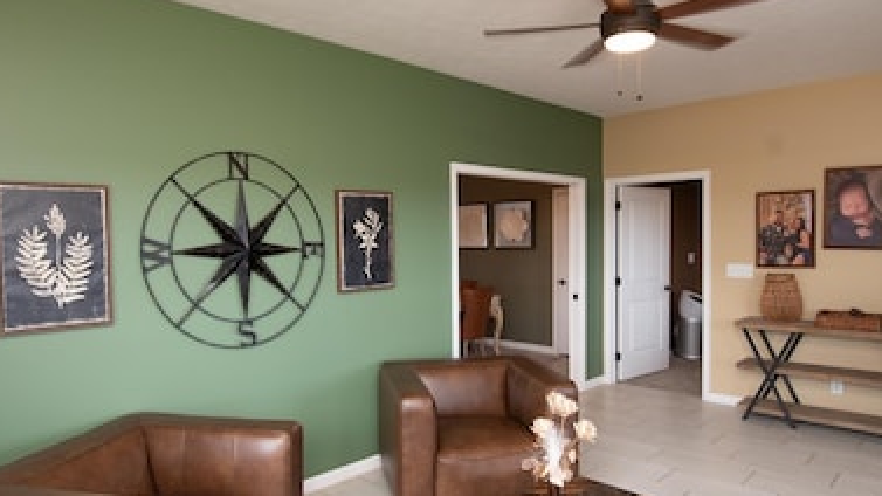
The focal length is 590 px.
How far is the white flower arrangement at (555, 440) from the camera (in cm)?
196.4
